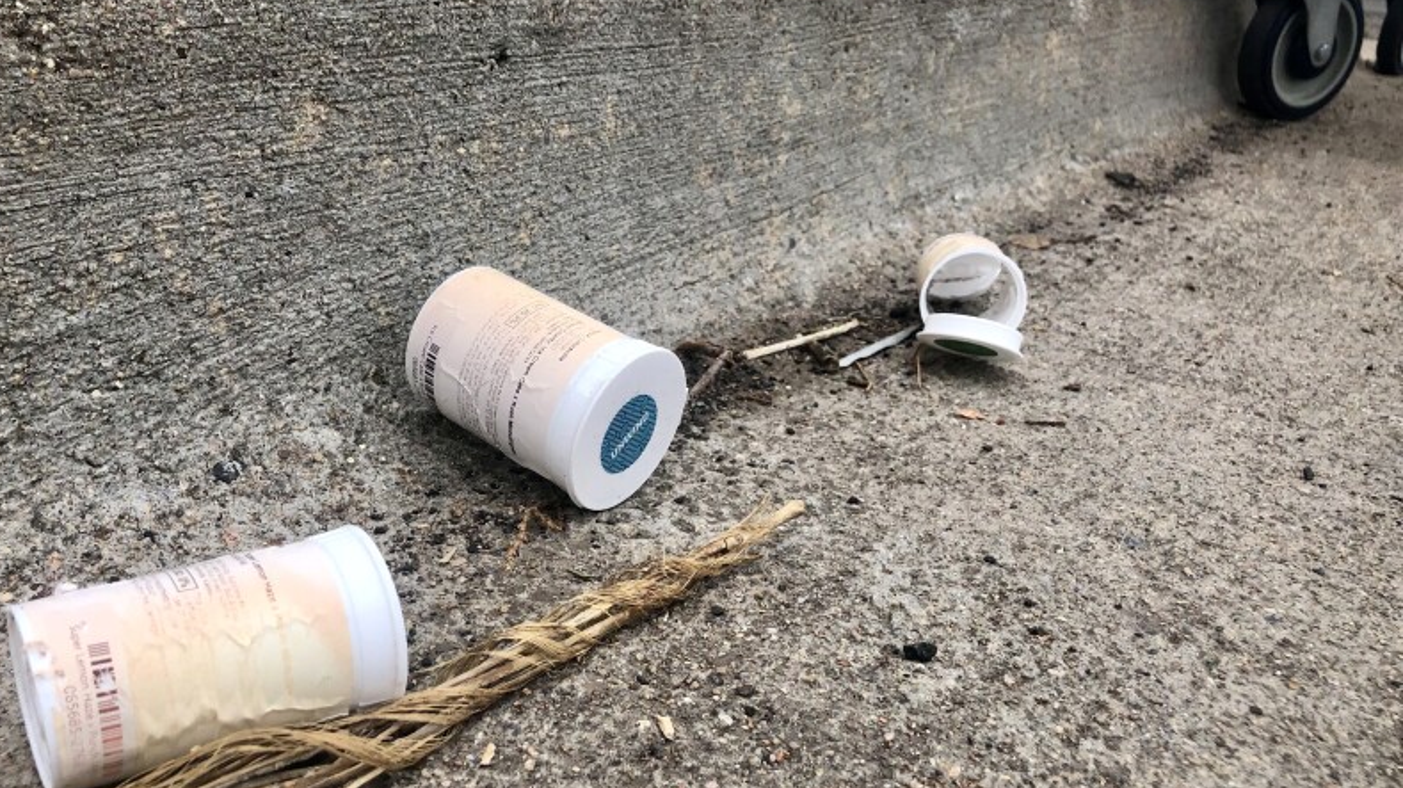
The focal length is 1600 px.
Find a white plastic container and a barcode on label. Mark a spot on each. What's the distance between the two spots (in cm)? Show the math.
White plastic container: at (203, 655), depth ≈ 28.7 cm
Barcode on label: at (107, 707), depth ≈ 27.7 cm
Difference in the image plane ≈ 1.6 cm
Depth difference = 28.7 − 27.7 = 1.0 cm
Distance = √(difference in the image plane² + depth difference²) = √(1.6² + 1.0²) = 1.9 cm
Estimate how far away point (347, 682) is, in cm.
29.8
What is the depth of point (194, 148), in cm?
34.2
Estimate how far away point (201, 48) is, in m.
0.336
